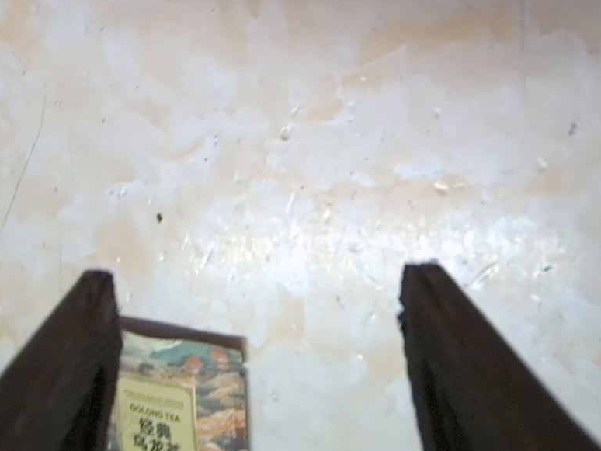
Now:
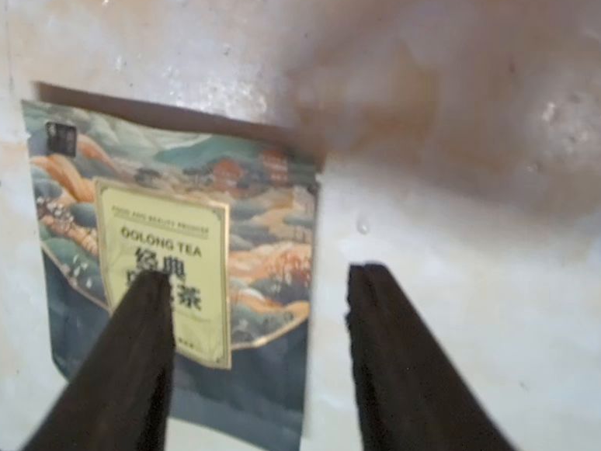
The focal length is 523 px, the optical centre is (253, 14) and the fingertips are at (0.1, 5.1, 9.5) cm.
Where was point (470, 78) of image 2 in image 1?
[319, 305]
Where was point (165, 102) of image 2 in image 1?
[155, 319]
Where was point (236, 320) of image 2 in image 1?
out of view
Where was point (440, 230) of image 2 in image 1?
[317, 398]
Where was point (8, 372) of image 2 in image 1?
out of view
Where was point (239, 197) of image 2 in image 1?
[200, 380]
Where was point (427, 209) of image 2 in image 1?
[308, 385]
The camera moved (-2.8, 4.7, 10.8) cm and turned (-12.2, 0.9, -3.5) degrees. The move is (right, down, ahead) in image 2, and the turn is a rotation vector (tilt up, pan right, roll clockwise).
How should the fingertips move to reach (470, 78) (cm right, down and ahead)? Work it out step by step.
Match in image 1: (319, 305)
Lens distortion: small
Corrected for the turn = (319, 305) rotated by (12.2, -0.9, 3.5) degrees = (292, 175)
Parallax in x = 292 - 470 = -178 px
Pixels from centre = 292 - 253 = 39 px
Depth = (focal length · move right - pixels from centre · move ahead) / parallax = (523 · (-2.8) - 39 · 10.8) / (-178) = (-1464.4 - 421.2) / (-178) = -1885.6 / (-178) = 10.6 cm
Right of the camera = (x - centre x) · depth / focal length = (470 - 253) · 10.6 / 523 = 4.4 cm
Down from the camera = (y - centre y) · depth / focal length = (78 - 14) · 10.6 / 523 = 1.3 cm
From the fingertips = (right, down, depth) - fingertips = (4.4, 1.3, 10.6) - (0.1, 5.1, 9.5) = (4.3, -3.8, 1.1) cm
Between the fingers? no
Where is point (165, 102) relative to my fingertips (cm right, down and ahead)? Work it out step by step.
Match in image 1: (155, 319)
Lens distortion: small, but non-square pixels can throw off triangulation
Depth ≈ 13.2 cm
Right of the camera = (x - centre x) · depth / focal length = (165 - 253) · 13.2 / 523 = -2.2 cm
Down from the camera = (y - centre y) · depth / focal length = (102 - 14) · 13.2 / 523 = 2.2 cm
From the fingertips = (right, down, depth) - fingertips = (-2.2, 2.2, 13.2) - (0.1, 5.1, 9.5) = (-2.3, -2.9, 3.7) cm
Between the fingers? no
